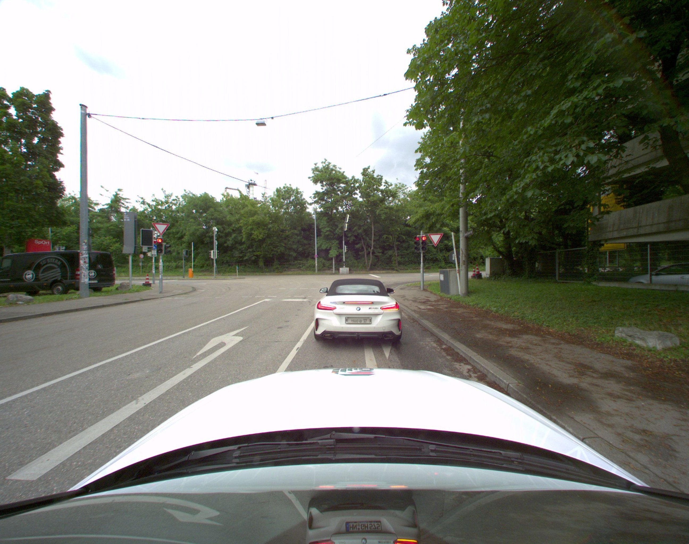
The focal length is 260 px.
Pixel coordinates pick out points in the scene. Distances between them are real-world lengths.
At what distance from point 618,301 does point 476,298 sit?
12.9 feet

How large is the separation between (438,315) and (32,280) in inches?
776

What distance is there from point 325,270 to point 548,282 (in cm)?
3101

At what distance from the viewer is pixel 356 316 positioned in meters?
4.95

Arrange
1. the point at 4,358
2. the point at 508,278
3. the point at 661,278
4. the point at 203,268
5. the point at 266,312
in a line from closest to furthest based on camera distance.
the point at 4,358, the point at 266,312, the point at 661,278, the point at 508,278, the point at 203,268

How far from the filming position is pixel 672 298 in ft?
23.3

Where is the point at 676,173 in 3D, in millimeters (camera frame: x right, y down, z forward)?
(7325, -2141, 5772)

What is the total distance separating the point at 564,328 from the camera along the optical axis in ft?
17.9

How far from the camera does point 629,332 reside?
438 cm

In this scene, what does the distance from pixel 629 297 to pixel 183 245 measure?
46.3m

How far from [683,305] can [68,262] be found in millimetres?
23704

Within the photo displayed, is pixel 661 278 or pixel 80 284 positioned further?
pixel 80 284

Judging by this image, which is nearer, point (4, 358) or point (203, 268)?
point (4, 358)

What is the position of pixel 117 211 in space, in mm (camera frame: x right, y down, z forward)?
(-41507, -10510, 46065)

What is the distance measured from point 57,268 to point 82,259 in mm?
2544

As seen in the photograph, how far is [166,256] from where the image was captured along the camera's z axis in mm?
42757

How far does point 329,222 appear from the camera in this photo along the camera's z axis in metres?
41.6

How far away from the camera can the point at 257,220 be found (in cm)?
3605

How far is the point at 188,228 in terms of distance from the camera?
39.6 m

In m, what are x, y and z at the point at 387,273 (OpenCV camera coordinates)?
(5.84, 0.42, 39.26)

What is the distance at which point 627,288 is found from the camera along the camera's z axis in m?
10.3

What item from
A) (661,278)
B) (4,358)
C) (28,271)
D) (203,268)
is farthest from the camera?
(203,268)
